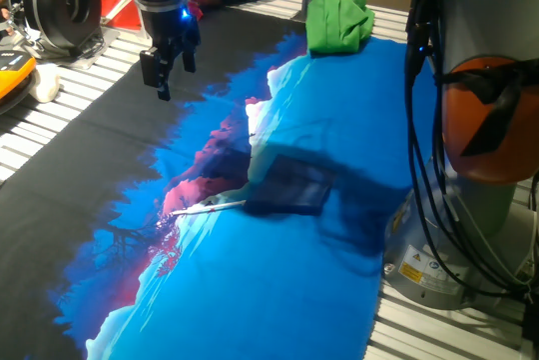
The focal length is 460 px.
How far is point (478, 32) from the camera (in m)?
0.458
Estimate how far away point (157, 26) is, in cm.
70.5
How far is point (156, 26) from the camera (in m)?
0.705
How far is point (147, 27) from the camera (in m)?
0.719
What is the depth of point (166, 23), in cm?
69.9
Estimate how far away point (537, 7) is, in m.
0.425
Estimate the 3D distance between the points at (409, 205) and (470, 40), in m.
0.309
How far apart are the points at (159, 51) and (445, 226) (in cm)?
50.8
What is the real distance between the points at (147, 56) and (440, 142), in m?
0.444
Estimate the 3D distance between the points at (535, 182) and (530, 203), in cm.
3.6
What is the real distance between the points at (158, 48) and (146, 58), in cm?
2.7
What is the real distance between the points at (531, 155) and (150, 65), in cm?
53.0
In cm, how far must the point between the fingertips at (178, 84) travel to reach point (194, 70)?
4.4
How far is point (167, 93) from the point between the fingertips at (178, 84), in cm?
5.2
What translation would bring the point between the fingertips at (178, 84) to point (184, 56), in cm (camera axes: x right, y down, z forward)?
1.0, -5.2, 0.5
